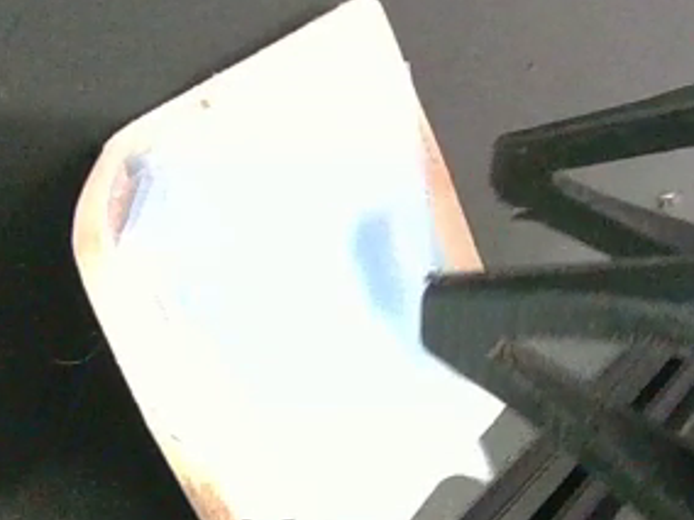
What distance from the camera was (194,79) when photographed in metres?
0.178

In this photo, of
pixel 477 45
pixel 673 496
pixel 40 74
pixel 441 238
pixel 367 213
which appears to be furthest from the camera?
pixel 477 45

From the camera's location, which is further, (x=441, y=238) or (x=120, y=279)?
(x=441, y=238)

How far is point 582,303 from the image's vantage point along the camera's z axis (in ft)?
0.538

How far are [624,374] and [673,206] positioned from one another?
0.071 m

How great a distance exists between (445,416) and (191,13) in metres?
0.107

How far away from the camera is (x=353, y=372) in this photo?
195mm

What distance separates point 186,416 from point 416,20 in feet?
0.404

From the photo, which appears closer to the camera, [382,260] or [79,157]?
[79,157]

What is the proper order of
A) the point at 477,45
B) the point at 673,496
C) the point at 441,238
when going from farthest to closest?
the point at 477,45
the point at 441,238
the point at 673,496

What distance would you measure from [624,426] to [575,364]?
12.3cm

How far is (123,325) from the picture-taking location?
0.156 metres

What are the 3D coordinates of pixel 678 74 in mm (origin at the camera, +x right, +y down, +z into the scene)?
(123, -70, 370)

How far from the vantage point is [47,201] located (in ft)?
0.495

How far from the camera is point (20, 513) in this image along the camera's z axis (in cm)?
14.2

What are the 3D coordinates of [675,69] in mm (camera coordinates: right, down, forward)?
(122, -71, 370)

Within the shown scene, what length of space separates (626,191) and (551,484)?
0.349 feet

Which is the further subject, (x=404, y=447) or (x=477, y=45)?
(x=477, y=45)

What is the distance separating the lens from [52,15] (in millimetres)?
155

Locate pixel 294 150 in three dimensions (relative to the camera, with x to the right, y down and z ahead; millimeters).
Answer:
(-11, -22, 189)

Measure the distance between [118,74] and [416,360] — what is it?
9.1 centimetres

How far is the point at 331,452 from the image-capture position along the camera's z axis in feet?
0.617

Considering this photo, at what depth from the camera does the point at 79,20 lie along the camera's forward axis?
0.159 metres
